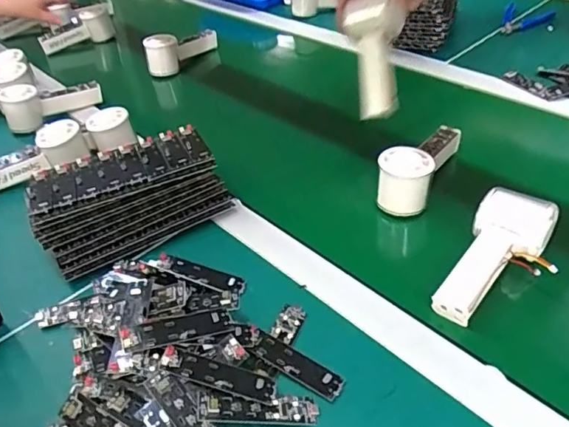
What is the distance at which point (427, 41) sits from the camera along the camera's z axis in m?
0.88

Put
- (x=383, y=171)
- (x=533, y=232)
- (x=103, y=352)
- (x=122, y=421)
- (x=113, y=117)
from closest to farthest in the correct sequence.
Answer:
(x=122, y=421)
(x=103, y=352)
(x=533, y=232)
(x=383, y=171)
(x=113, y=117)

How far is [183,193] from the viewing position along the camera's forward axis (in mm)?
568

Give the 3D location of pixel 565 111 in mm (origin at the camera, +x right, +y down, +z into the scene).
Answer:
(394, -144, 747)

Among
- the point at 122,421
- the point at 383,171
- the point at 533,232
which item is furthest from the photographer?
the point at 383,171

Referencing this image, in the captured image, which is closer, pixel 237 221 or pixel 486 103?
pixel 237 221

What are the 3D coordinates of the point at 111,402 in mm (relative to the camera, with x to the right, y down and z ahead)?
(-136, 149, 395)

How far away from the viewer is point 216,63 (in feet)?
3.36

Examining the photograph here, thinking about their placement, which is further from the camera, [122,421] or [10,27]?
[10,27]

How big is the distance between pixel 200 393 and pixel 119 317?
0.11 meters

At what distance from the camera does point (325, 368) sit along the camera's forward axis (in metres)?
0.43

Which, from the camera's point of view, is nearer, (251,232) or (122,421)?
(122,421)

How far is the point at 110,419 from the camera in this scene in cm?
38.9

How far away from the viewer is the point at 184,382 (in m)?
0.39

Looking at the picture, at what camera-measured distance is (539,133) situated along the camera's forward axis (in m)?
1.13

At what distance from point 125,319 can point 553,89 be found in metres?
0.66

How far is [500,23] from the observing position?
0.95 meters

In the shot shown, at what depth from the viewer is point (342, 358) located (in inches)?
17.26

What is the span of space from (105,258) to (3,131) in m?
0.42

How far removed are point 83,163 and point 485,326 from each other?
462 mm

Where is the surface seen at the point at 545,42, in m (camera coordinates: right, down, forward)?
(0.450, -0.296, 0.916)

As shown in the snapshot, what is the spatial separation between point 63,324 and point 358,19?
50.1cm

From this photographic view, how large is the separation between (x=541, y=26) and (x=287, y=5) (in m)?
0.52
